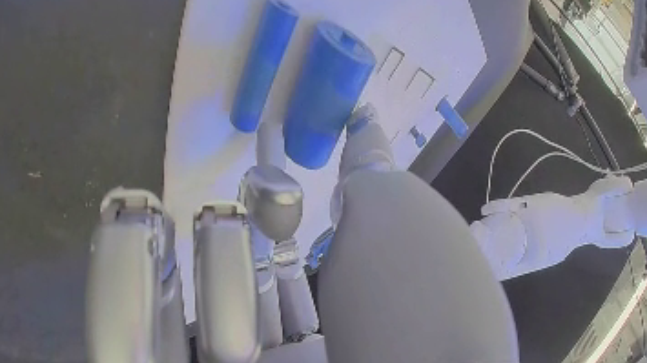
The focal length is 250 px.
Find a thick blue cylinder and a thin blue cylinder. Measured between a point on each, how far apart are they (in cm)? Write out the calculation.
Thick blue cylinder: pixel (327, 93), depth ≈ 10.7 cm
Thin blue cylinder: pixel (267, 61), depth ≈ 9.0 cm
Offset across the image ≈ 2.5 cm
Depth offset = 10.7 - 9.0 = 1.7 cm
Straight-line distance = √(offset across the image² + depth offset²) = √(2.5² + 1.7²) = 3.0 cm
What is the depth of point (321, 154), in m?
0.128
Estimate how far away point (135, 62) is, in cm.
7.2
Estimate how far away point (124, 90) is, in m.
0.076
